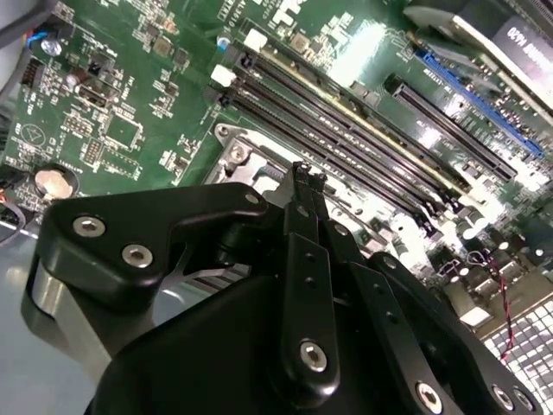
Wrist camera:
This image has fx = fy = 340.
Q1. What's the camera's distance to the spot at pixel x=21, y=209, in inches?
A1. It's 7.7 inches away.

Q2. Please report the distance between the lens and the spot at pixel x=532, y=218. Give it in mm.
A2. 216 millimeters from the camera.

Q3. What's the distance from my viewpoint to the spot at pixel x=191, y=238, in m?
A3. About 0.096 meters.

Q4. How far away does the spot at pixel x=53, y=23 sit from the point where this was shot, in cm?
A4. Estimated at 15.0 centimeters.

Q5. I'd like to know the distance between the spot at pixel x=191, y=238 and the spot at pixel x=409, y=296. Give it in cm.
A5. My estimate is 6.9 centimeters.

